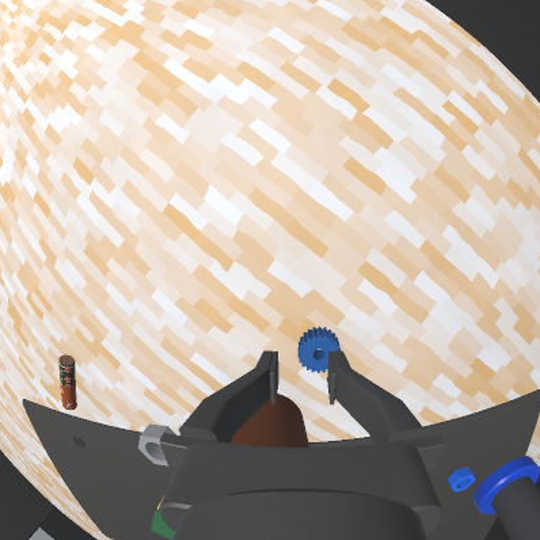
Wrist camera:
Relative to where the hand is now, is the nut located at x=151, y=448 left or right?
Left
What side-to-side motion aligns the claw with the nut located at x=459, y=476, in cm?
Right 16.3 centimetres
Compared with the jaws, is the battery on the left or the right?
Left
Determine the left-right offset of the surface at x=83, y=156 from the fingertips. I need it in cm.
Left 20.0 centimetres
